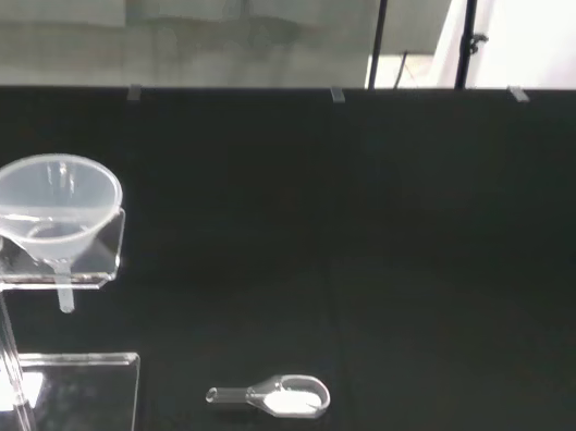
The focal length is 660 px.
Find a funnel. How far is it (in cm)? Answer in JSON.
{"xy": [47, 201], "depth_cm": 46.6}
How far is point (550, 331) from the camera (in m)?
0.659
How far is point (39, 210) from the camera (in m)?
0.463
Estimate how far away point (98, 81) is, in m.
1.230
